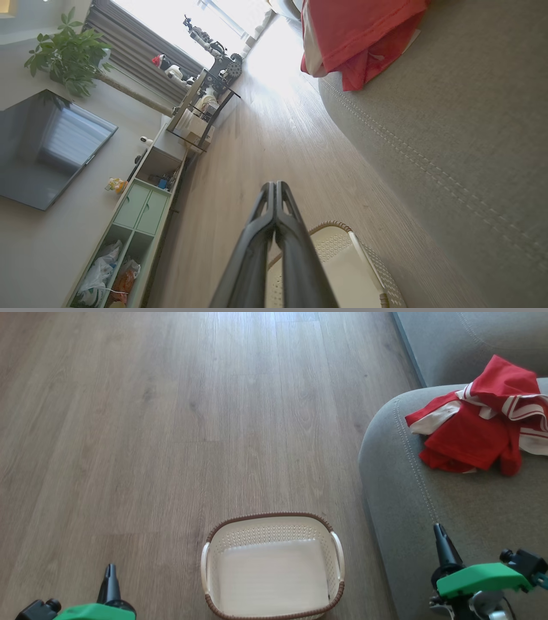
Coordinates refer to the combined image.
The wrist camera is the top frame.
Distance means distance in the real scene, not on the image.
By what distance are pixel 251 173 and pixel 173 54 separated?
316.7cm

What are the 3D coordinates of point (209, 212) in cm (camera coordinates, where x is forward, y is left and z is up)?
(146.4, 43.3, -40.8)

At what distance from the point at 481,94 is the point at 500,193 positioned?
74mm

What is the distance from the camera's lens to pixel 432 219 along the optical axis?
18.6 centimetres

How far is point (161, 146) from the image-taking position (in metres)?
2.216

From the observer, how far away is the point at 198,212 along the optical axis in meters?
1.667

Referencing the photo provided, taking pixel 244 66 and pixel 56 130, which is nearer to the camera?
pixel 56 130

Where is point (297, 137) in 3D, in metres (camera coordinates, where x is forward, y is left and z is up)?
(1.045, -0.118, 0.080)

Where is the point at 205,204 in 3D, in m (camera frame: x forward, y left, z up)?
(1.600, 0.499, -0.388)

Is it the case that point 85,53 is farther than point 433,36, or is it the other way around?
point 85,53

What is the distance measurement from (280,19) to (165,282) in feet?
10.248

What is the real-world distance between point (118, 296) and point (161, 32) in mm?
3605

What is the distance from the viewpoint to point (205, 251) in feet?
4.014

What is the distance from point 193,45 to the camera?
11.551 feet

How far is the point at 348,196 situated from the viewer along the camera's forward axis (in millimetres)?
641

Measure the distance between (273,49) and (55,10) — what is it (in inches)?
127.41

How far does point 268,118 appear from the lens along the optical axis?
1451mm

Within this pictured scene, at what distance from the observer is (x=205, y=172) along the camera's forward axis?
2058mm

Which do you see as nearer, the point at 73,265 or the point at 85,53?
the point at 73,265

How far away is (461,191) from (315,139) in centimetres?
76.5

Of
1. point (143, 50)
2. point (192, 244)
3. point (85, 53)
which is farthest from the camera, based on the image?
point (143, 50)

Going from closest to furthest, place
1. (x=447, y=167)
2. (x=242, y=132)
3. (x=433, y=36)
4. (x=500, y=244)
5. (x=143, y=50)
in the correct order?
1. (x=500, y=244)
2. (x=447, y=167)
3. (x=433, y=36)
4. (x=242, y=132)
5. (x=143, y=50)

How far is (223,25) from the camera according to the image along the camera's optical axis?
3.421 meters
